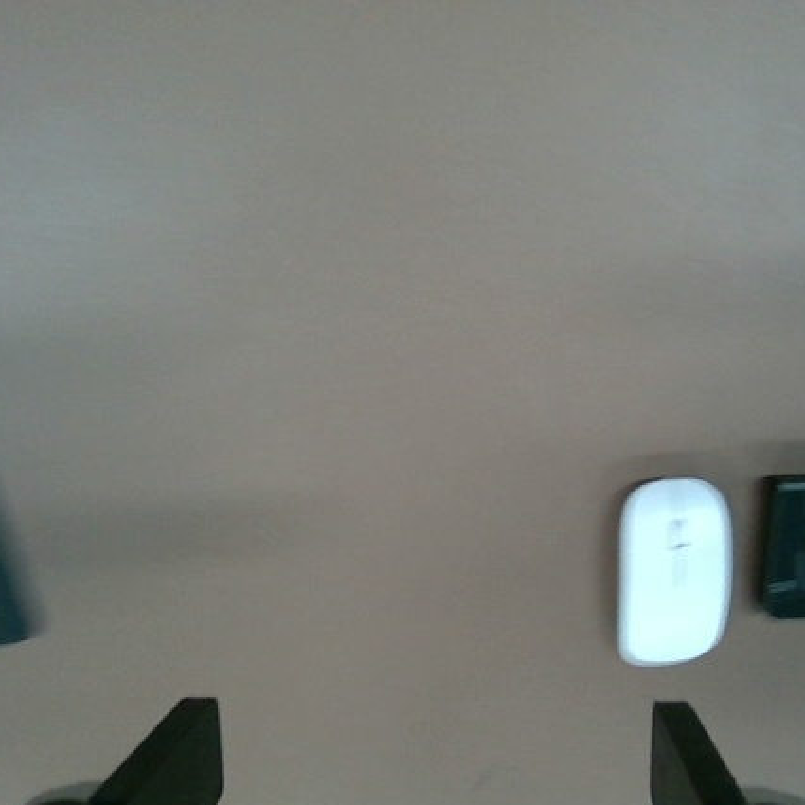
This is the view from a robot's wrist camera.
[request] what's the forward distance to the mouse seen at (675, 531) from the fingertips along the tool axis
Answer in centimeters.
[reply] 23 centimeters
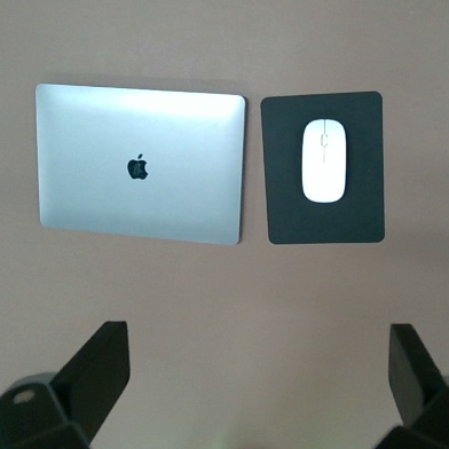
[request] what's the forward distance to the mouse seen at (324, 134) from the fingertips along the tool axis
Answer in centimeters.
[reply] 44 centimeters
